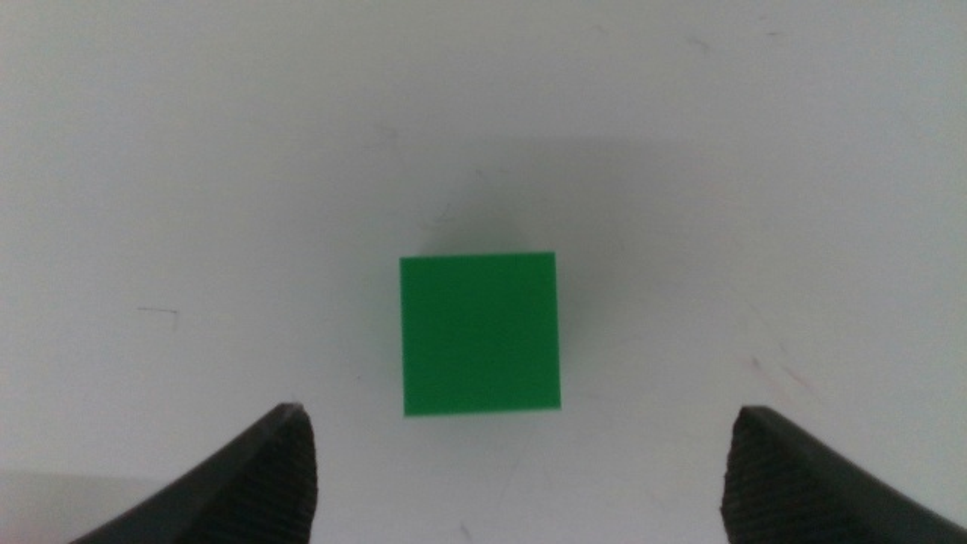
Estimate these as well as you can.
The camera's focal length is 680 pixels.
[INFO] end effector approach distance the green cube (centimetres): 10.5
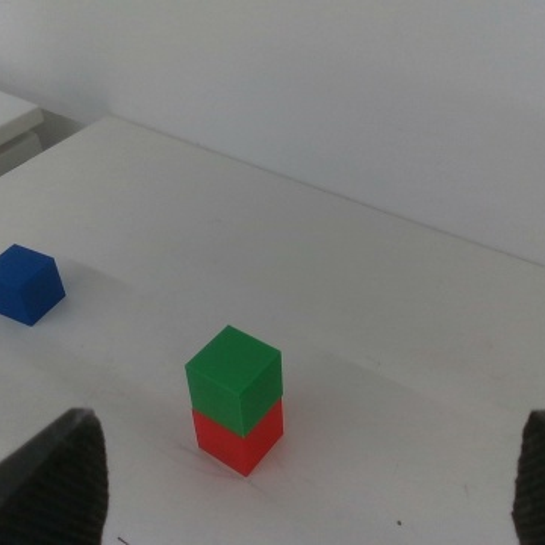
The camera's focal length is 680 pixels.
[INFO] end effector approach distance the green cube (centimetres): 31.8
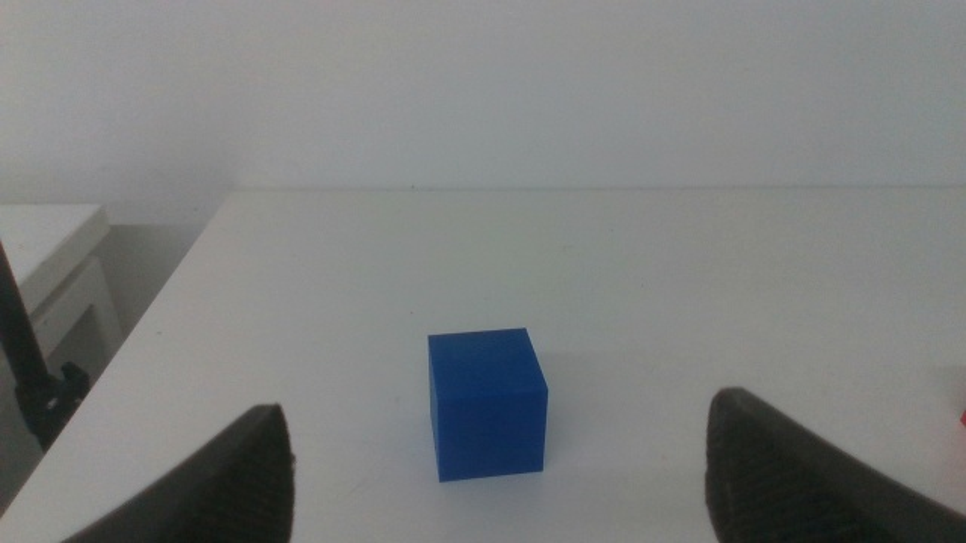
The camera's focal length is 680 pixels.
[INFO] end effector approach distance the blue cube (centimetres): 17.2
